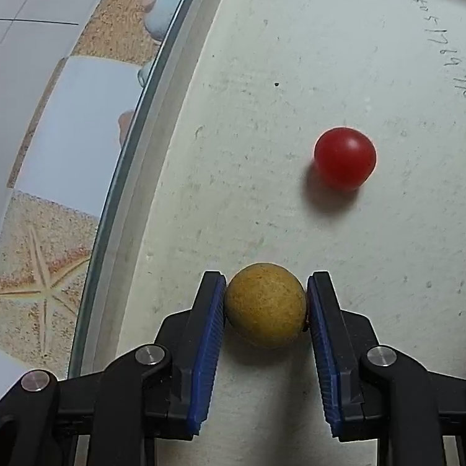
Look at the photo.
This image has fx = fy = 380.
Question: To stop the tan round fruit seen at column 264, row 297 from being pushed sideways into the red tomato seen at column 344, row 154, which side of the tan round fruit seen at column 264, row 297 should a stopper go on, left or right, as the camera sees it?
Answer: right

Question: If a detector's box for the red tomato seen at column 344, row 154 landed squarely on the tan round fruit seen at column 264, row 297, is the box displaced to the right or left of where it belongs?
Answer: left

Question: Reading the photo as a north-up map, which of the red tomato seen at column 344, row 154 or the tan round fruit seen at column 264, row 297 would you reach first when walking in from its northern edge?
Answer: the red tomato

